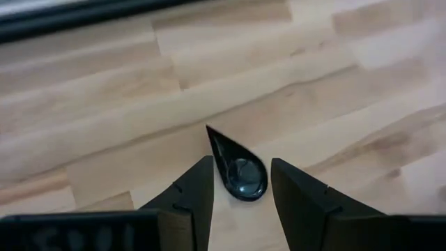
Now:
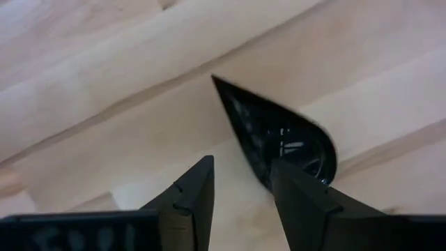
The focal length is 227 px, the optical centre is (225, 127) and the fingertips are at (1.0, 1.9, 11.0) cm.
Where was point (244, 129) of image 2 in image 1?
[219, 157]
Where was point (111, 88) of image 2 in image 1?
[143, 126]
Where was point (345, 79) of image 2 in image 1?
[274, 135]
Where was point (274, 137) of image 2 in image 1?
[235, 163]
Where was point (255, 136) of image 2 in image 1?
[226, 161]
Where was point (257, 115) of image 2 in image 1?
[227, 149]
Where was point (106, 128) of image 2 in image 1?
[134, 149]
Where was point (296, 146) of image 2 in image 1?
[246, 169]
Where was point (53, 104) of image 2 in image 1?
[103, 132]
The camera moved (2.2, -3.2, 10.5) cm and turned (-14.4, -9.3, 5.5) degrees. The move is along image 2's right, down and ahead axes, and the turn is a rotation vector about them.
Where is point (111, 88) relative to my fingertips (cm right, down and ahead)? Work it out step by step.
Same point in image 1: (143, 126)
Lens distortion: small
Without the rotation = (143, 126) rotated by (14.4, 9.3, -5.5) degrees = (179, 75)
Shift in x = 179 − 111 = 68 px
Pixels from centre = 179 − 225 = -46 px
Depth = (focal length × move right − pixels from centre × move ahead) / shift = (227 × 2.2 − (-46) × 10.5) / 68 = (499.4 − (-483)) / 68 = 982.4 / 68 = 14.4 cm
Right of the camera = (x − centre x) × depth / focal length = (111 − 225) × 14.4 / 227 = -7.2 cm
Down from the camera = (y − centre y) × depth / focal length = (88 − 127) × 14.4 / 227 = -2.5 cm
From the fingertips = (right, down, depth) − fingertips = (-7.2, -2.5, 14.4) − (1.0, 1.9, 11.0) = (-8.2, -4.4, 3.4) cm
If I closed now, would that point be between the fingertips? no
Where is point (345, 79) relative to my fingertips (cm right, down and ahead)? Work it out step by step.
Same point in image 1: (274, 135)
Lens distortion: small
Without the rotation = (274, 135) rotated by (14.4, 9.3, -5.5) degrees = (314, 69)
Shift in x = 314 − 345 = -31 px
Pixels from centre = 314 − 225 = 89 px
Depth = (focal length × move right − pixels from centre × move ahead) / shift = (227 × 2.2 − 89 × 10.5) / (-31) = (499.4 − 934.5) / (-31) = -435.1 / (-31) = 14.0 cm
Right of the camera = (x − centre x) × depth / focal length = (345 − 225) × 14.0 / 227 = 7.4 cm
Down from the camera = (y − centre y) × depth / focal length = (79 − 127) × 14.0 / 227 = -3.0 cm
From the fingertips = (right, down, depth) − fingertips = (7.4, -3.0, 14.0) − (1.0, 1.9, 11.0) = (6.4, -4.9, 3.0) cm
If I closed now, would that point be between the fingertips? no
